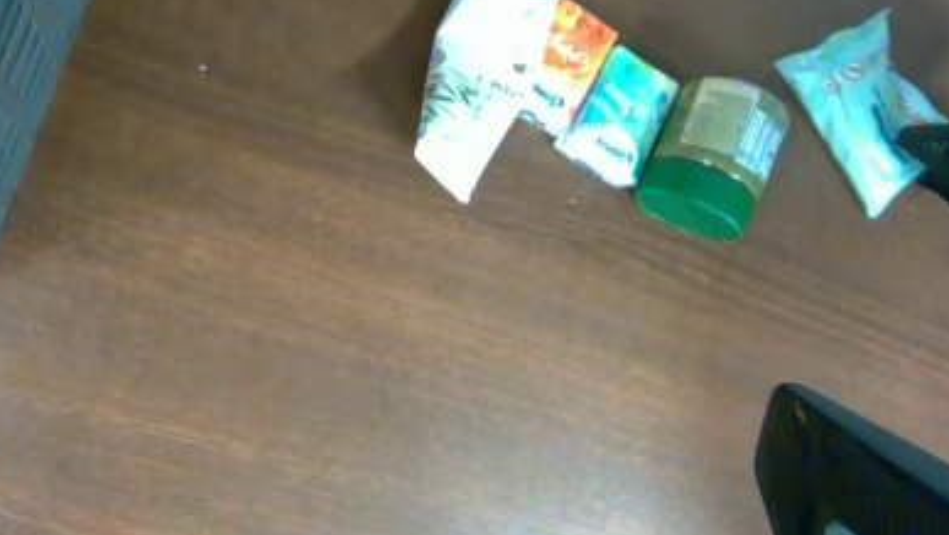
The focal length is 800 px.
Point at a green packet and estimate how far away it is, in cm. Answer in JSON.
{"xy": [864, 104], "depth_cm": 53.2}
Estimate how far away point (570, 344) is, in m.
0.497
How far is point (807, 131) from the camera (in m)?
0.553
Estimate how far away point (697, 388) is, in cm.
51.1
